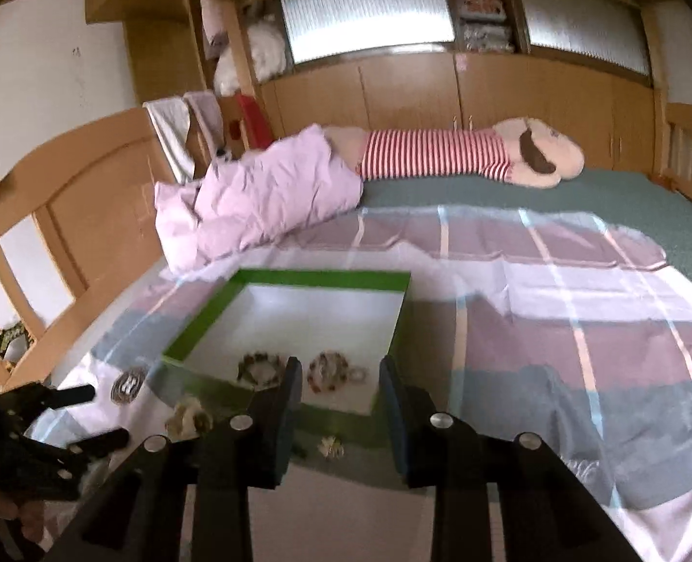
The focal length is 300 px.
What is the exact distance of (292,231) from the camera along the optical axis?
28.32 inches

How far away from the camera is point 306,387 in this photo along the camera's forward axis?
0.334 meters

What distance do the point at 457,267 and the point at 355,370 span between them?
259 mm

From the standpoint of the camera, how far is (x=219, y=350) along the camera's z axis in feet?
1.338

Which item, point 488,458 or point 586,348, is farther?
point 586,348

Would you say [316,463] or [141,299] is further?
[141,299]

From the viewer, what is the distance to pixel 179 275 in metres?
0.656

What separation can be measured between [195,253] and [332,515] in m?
0.611

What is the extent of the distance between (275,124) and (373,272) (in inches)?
44.19

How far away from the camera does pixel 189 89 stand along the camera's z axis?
173.5 cm

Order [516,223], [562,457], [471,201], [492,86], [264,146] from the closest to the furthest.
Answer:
1. [562,457]
2. [516,223]
3. [471,201]
4. [492,86]
5. [264,146]

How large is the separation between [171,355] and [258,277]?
188mm

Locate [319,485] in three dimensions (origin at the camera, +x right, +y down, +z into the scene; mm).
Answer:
(-24, 190, 232)

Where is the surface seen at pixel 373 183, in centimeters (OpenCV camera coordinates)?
(9.4, -32.5, 96.4)

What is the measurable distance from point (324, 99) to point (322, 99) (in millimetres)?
11

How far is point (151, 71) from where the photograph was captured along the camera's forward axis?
4.908 ft

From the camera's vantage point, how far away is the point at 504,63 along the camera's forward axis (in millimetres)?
819

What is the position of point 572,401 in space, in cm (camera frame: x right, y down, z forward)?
(24.1, 12.5, 23.1)

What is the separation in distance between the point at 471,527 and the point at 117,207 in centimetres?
83.3

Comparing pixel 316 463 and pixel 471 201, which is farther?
pixel 471 201

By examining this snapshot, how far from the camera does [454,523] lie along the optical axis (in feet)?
0.137

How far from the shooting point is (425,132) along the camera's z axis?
951mm

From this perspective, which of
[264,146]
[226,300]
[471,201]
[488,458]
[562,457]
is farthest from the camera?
[264,146]
